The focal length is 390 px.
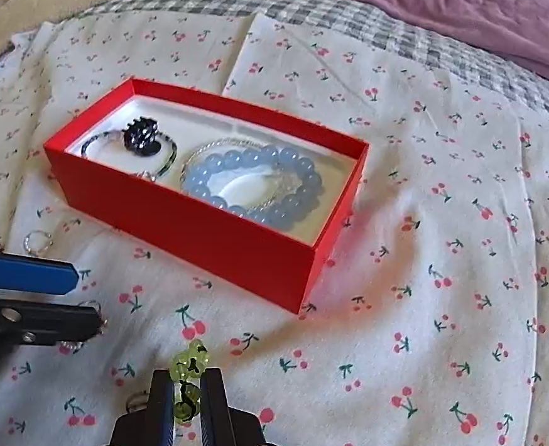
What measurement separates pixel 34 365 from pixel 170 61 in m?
0.32

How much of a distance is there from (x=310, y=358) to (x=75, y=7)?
577 mm

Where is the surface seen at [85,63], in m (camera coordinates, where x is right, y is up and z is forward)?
(-0.200, 0.190, 0.375)

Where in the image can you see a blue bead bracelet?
[252, 183]

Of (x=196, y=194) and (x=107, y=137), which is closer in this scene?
(x=196, y=194)

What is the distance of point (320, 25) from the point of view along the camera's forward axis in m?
0.39

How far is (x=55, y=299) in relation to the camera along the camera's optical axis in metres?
0.19

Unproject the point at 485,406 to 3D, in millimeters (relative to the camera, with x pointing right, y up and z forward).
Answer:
(119, -89, 169)

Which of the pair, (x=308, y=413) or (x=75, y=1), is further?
(x=75, y=1)

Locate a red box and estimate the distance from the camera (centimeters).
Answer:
(205,235), 19.3 centimeters

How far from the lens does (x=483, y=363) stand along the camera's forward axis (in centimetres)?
18.6

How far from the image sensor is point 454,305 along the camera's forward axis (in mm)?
211

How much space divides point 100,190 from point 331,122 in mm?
192

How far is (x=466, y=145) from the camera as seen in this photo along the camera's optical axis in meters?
0.31

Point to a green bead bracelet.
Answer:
(186,372)

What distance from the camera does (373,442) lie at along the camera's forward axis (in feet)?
0.51

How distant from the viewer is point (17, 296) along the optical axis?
0.19 metres

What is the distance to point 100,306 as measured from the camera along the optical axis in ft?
0.63

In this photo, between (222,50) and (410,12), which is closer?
(222,50)

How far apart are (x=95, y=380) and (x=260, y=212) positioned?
4.75 inches
